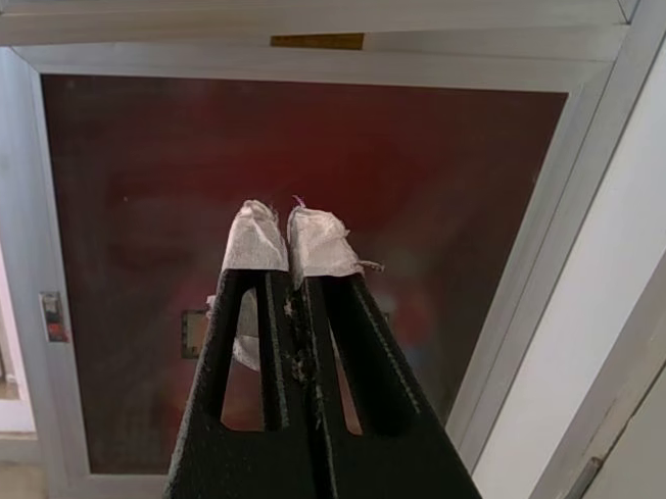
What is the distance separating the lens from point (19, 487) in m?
1.199

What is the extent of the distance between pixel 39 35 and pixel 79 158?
206mm

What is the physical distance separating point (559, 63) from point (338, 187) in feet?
0.824

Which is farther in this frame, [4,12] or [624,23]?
[624,23]

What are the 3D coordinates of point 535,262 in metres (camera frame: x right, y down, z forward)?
(0.242, 0.017, 0.848)

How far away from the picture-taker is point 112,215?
72.5cm

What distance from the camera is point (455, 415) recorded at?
3.352 feet

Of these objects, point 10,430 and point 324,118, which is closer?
point 324,118

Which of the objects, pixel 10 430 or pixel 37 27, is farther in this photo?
pixel 10 430

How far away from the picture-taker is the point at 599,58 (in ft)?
2.267

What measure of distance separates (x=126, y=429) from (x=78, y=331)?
0.213 metres

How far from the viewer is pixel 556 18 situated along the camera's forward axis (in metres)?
0.656

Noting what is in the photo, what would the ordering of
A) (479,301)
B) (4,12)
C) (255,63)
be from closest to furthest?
(4,12) < (255,63) < (479,301)

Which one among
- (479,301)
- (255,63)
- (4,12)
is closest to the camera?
(4,12)

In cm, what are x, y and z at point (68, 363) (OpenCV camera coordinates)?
(-36.0, 15.7, 85.0)

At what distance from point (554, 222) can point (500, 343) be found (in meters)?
0.202

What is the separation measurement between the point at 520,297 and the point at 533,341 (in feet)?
0.296

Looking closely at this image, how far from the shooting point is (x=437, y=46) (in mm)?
661

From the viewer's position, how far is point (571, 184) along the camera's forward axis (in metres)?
0.781

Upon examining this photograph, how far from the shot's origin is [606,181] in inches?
30.63

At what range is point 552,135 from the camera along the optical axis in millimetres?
743

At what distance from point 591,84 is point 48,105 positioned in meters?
0.552

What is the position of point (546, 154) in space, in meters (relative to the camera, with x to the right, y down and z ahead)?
(0.228, -0.103, 0.757)
